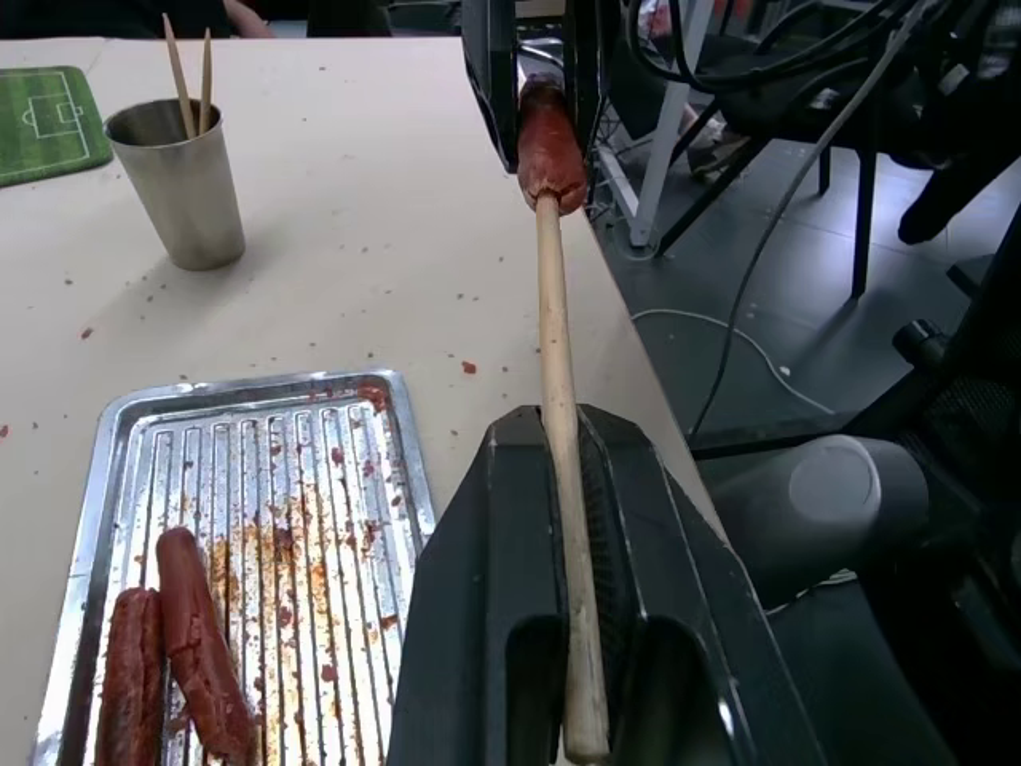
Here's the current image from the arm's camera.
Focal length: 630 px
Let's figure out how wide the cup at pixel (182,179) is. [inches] 2.0 in.
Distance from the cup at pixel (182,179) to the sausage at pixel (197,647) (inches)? 10.0 in.
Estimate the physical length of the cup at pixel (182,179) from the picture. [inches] 3.8 in.
